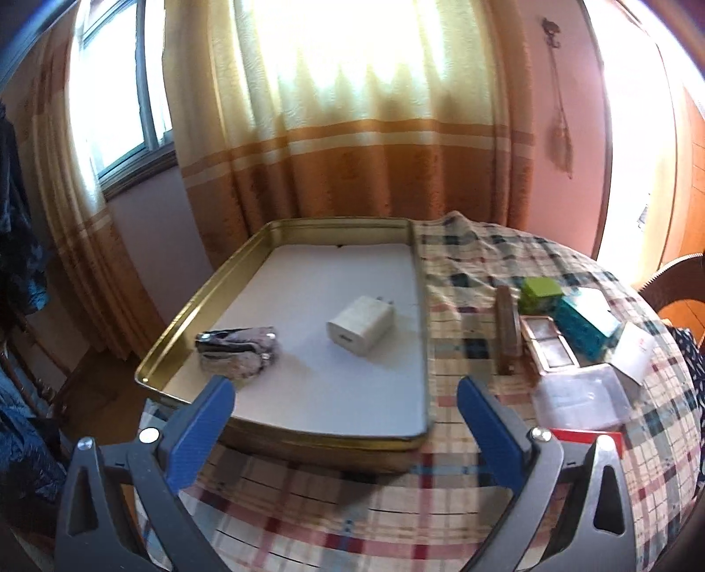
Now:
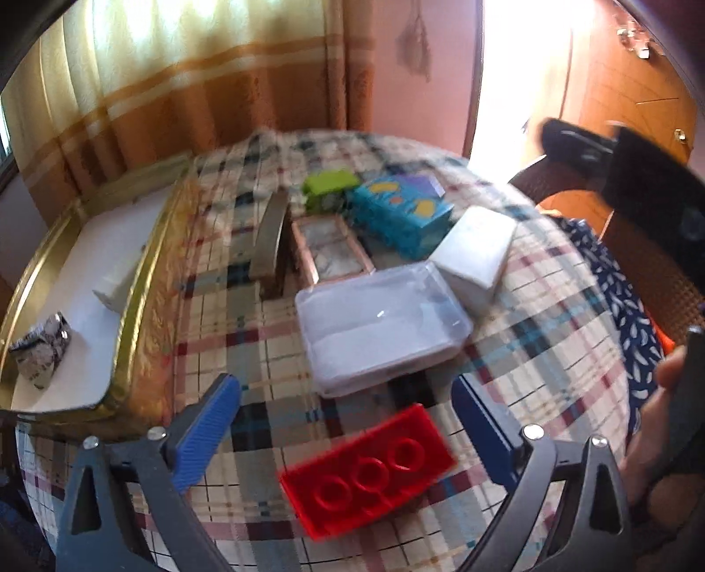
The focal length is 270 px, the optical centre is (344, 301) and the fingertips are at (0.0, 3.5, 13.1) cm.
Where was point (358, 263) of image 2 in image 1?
[569, 359]
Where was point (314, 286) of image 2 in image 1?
[545, 371]
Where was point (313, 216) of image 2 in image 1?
[531, 313]
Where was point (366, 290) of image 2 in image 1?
[577, 379]
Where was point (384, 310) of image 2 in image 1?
[587, 395]
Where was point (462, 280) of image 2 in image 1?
[627, 379]
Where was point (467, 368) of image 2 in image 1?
[620, 439]
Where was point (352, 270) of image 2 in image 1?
[566, 363]
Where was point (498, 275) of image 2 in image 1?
[643, 377]
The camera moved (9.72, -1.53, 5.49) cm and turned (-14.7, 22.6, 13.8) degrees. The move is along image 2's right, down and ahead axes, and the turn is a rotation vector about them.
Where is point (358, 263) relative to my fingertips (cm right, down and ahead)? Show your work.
In image 1: (569, 359)
Lens distortion: too large to triangulate
Depth ≈ 16.0 cm
Right of the camera = (x - centre x) × depth / focal length = (358 - 344) × 16.0 / 270 = 0.8 cm
Down from the camera = (y - centre y) × depth / focal length = (263 - 301) × 16.0 / 270 = -2.3 cm
From the fingertips = (right, down, depth) - fingertips = (0.8, -2.3, 16.0) - (0.0, 3.5, 13.1) = (0.8, -5.8, 2.9) cm
Would the fingertips close on that exact spot? no
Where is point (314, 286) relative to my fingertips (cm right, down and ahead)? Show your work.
In image 1: (545, 371)
Lens distortion: too large to triangulate
Depth ≈ 15.0 cm
Right of the camera = (x - centre x) × depth / focal length = (314 - 344) × 15.0 / 270 = -1.7 cm
Down from the camera = (y - centre y) × depth / focal length = (286 - 301) × 15.0 / 270 = -0.8 cm
From the fingertips = (right, down, depth) - fingertips = (-1.7, -0.8, 15.0) - (0.0, 3.5, 13.1) = (-1.7, -4.3, 1.9) cm
Would the fingertips close on that exact spot? no
